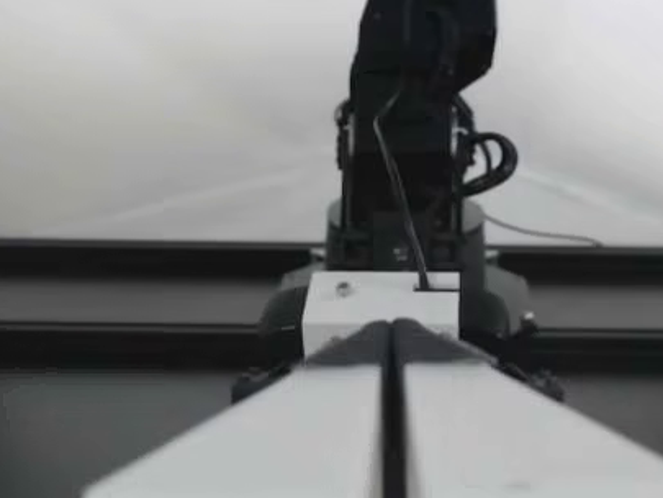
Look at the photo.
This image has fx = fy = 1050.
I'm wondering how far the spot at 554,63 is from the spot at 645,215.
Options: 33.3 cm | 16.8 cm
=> 16.8 cm
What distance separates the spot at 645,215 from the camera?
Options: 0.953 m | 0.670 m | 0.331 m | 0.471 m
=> 0.953 m
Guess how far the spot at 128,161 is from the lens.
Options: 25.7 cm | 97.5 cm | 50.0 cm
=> 97.5 cm
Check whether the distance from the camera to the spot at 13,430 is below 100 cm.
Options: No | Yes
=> Yes
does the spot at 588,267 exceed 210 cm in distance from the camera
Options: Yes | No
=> No
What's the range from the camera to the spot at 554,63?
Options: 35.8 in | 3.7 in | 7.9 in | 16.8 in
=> 35.8 in
